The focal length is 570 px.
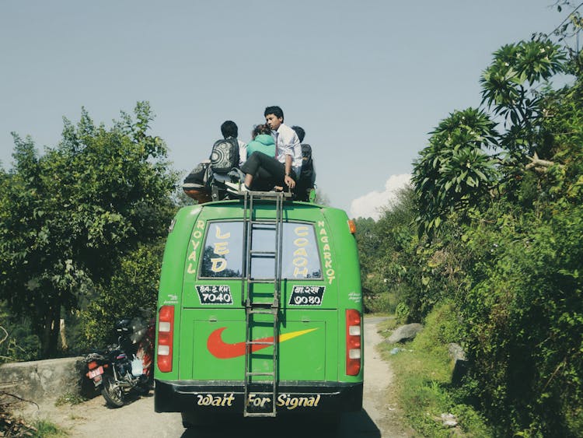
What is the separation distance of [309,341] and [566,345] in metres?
2.36

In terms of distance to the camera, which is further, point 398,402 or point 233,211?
point 398,402

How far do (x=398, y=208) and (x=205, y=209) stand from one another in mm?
29959

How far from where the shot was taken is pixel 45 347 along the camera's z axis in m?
13.0

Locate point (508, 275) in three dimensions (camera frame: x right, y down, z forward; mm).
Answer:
(2290, 598, 6008)

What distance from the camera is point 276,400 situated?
5.54 m

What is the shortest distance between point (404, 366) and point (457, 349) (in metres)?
1.73

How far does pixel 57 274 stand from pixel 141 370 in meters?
3.48

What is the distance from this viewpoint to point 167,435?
710 cm

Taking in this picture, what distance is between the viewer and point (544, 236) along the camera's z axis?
5469mm

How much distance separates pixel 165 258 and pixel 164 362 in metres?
1.03

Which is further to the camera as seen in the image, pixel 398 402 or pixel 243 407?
pixel 398 402

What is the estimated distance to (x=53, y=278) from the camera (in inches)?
446

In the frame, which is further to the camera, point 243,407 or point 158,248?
point 158,248

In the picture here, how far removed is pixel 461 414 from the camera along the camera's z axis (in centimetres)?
750

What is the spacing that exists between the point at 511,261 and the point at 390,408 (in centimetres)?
396

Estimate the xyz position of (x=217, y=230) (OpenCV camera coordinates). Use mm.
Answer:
(-768, 121, 5898)

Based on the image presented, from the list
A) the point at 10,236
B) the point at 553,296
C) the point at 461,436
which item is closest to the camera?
the point at 553,296

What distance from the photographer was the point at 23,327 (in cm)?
2630

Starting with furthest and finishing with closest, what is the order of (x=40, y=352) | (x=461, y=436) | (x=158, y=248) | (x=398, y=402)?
(x=158, y=248) → (x=40, y=352) → (x=398, y=402) → (x=461, y=436)

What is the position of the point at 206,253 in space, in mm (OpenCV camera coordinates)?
(-869, 349, 5820)

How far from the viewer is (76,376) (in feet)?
28.5

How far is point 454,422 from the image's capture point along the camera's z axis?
289 inches
